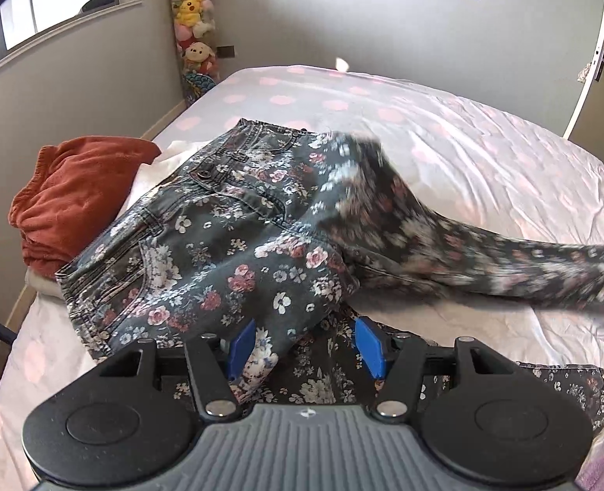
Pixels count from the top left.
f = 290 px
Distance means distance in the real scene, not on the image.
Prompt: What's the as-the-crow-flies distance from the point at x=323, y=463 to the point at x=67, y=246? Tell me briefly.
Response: Estimated: 40.4 centimetres.

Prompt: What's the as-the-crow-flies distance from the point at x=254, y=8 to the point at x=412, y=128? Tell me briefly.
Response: Estimated: 149.3 centimetres.

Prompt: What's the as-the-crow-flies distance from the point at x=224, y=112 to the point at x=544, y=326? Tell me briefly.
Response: Estimated: 89.5 centimetres.

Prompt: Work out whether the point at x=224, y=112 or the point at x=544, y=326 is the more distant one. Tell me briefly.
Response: It would be the point at x=224, y=112.

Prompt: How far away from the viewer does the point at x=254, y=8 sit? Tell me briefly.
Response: About 135.1 centimetres.

